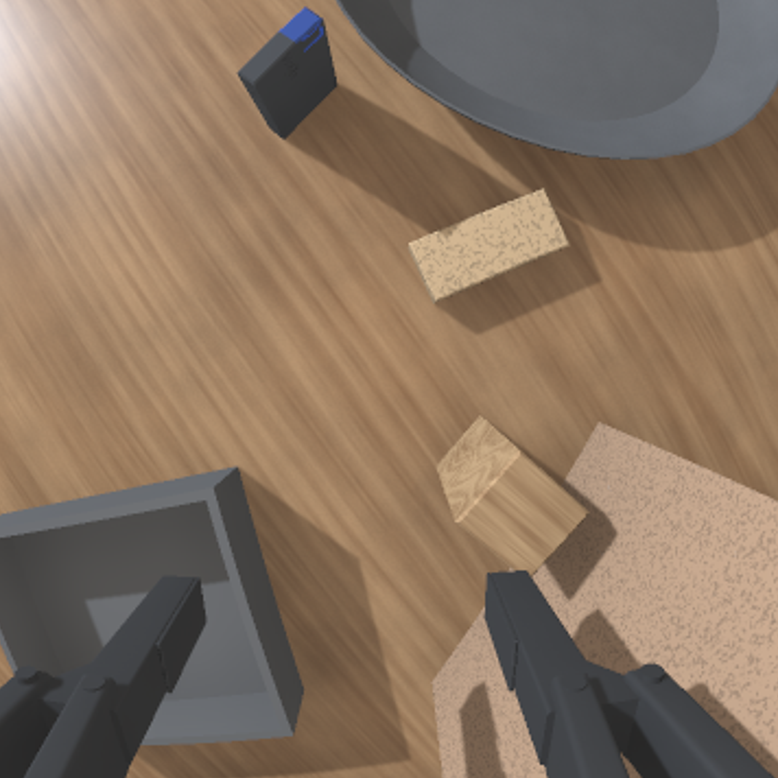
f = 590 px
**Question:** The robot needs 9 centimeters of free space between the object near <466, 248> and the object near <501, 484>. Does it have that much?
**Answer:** No

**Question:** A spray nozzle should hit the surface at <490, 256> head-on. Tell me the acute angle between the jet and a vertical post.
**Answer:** Around 0°

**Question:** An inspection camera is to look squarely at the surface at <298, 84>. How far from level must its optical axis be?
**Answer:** Around 0°

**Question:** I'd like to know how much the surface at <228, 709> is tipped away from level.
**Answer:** Around 90°

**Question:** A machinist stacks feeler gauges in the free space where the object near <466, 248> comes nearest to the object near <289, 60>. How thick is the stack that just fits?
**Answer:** Around 7 centimeters

